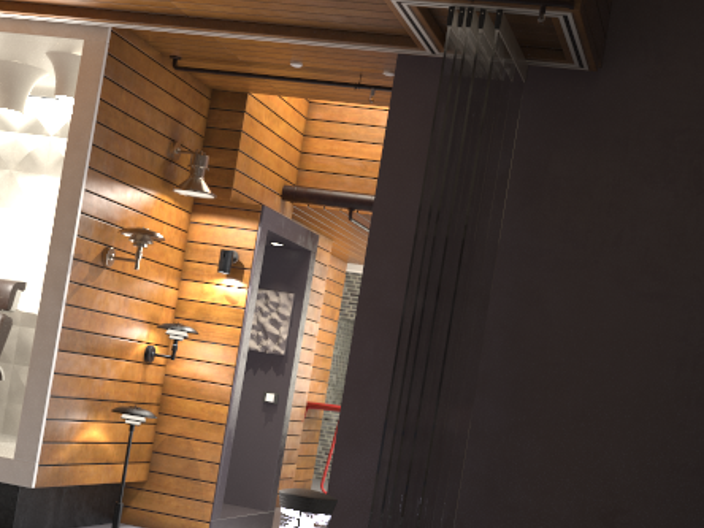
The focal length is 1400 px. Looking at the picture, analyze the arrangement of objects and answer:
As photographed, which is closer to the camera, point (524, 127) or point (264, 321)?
point (524, 127)

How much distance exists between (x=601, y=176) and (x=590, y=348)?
0.91 meters

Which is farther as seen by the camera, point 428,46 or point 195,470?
point 195,470

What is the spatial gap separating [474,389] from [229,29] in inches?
94.2

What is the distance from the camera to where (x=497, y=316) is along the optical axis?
296 inches

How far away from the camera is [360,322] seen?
25.3 feet

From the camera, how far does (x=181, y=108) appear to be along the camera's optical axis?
367 inches

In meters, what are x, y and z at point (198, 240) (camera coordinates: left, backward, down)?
(1.06, -9.68, -0.16)

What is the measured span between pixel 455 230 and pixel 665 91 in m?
1.63

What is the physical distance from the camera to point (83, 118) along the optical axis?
810cm

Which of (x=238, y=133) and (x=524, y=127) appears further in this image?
(x=238, y=133)

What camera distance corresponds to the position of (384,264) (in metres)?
7.71

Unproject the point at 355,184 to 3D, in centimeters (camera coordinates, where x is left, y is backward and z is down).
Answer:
(-3, -1092, -61)

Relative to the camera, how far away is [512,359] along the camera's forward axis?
7.47m

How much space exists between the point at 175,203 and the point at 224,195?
407 millimetres

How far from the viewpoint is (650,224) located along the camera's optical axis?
24.2 feet

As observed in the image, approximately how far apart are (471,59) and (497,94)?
0.20 m

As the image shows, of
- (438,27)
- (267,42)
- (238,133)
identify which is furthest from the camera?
(238,133)

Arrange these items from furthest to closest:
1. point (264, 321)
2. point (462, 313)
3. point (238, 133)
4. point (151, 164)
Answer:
point (264, 321)
point (238, 133)
point (151, 164)
point (462, 313)

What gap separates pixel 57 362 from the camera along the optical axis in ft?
26.3

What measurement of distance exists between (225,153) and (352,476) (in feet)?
9.79

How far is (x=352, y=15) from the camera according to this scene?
7273 millimetres

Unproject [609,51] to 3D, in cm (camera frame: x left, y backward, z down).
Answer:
(-136, -755, -112)
